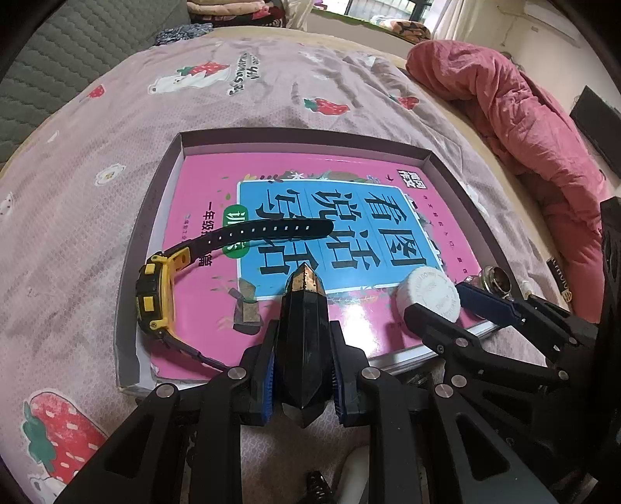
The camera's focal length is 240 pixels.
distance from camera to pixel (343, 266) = 0.169m
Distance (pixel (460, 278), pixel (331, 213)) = 0.133m
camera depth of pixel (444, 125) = 0.347m
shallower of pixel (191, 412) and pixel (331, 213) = Pixel (191, 412)
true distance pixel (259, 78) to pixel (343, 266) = 0.373m
